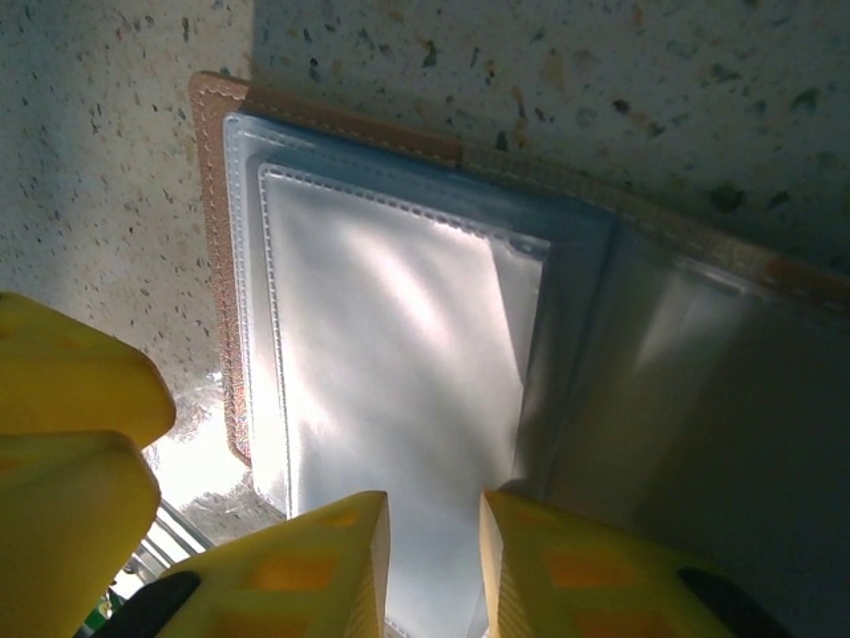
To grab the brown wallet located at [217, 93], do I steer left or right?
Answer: left
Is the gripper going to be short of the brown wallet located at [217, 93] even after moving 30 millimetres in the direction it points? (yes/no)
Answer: yes
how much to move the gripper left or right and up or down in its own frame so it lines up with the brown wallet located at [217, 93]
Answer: left 45 millimetres; up 68 millimetres
